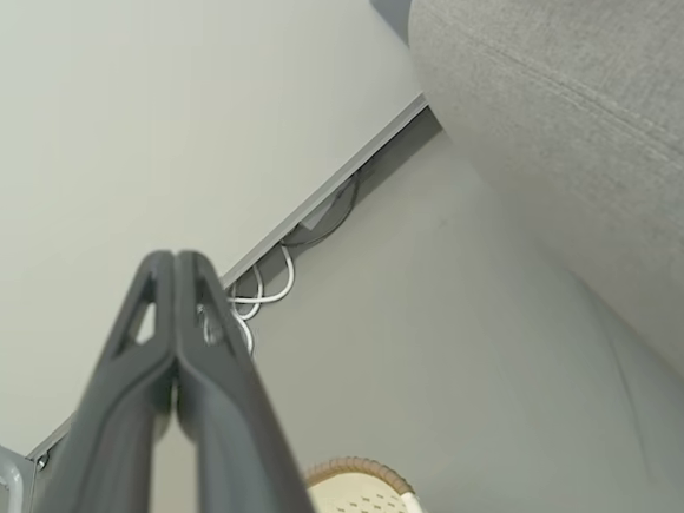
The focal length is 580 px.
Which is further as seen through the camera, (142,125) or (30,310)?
(30,310)

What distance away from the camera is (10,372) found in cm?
83.0

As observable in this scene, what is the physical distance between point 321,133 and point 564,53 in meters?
0.515

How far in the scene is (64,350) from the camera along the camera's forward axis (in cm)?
84.2

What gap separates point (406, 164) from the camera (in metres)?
0.885

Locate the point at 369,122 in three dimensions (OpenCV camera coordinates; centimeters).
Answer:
(3.4, -18.0, 80.8)

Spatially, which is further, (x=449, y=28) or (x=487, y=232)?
(x=487, y=232)

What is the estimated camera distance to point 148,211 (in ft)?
2.496

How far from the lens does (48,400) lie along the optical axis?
34.90 inches

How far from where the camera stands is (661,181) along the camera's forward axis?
0.826ft

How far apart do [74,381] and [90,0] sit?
596 mm

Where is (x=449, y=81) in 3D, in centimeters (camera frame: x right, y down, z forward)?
(6.7, -11.3, 40.0)

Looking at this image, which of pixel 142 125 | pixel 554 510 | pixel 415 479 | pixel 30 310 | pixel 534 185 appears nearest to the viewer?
pixel 534 185

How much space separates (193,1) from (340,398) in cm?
49.9

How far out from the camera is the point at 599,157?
0.924 feet

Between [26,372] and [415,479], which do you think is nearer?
[415,479]

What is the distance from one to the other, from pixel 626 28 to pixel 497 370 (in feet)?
1.368

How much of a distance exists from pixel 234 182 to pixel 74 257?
0.252 meters

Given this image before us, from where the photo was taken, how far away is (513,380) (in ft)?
2.022

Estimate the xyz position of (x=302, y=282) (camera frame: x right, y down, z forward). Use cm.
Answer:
(-6.1, 3.9, 87.7)

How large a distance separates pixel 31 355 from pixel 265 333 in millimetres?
374

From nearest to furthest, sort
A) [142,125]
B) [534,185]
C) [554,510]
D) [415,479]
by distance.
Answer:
[534,185] < [554,510] < [415,479] < [142,125]

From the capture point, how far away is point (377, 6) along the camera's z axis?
721 millimetres
